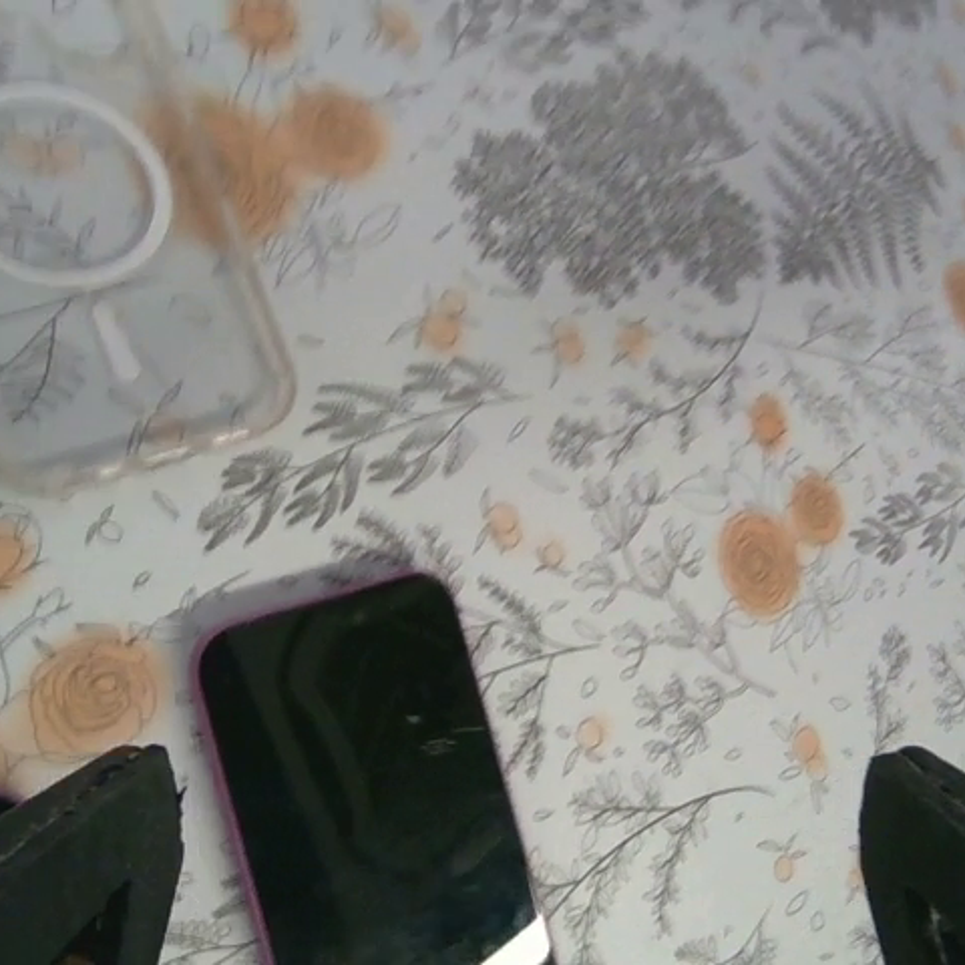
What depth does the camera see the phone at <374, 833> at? Approximately 0.218m
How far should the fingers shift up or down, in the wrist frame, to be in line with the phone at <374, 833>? 0.101m down
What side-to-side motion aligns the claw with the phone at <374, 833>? 0.036m left
